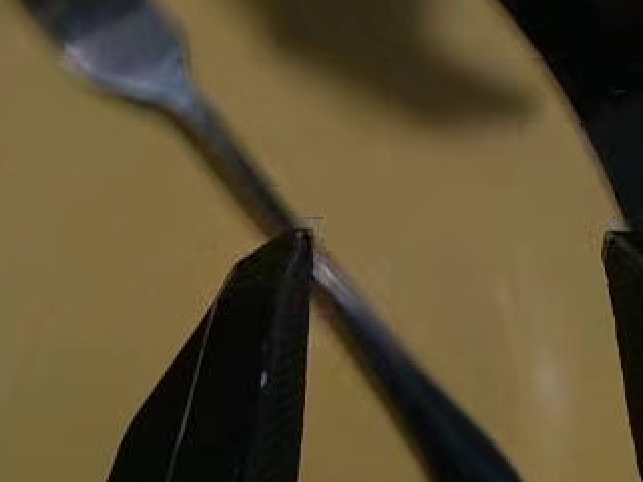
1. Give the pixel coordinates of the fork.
<211, 143>
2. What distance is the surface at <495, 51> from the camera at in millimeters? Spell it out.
Two hundred six millimetres
